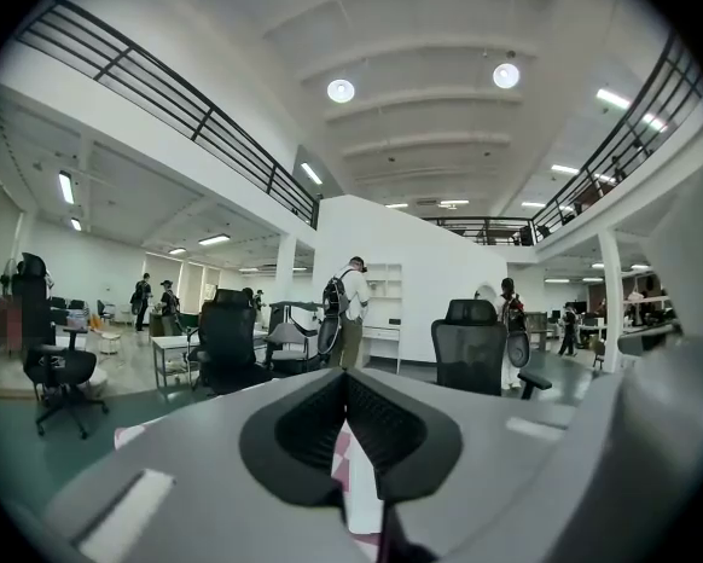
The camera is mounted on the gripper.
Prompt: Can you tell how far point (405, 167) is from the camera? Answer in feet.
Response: Somewhere near 20.4 feet.

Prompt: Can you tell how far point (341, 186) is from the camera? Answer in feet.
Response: Somewhere near 20.2 feet.

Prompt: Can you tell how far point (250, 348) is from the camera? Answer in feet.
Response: Somewhere near 5.0 feet.

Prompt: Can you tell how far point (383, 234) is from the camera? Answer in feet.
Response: Somewhere near 12.3 feet.

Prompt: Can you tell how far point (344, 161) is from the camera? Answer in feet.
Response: Somewhere near 20.4 feet.

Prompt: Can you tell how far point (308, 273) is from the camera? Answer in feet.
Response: Somewhere near 20.0 feet.

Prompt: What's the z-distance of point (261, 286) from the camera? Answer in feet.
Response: Estimated at 19.8 feet.

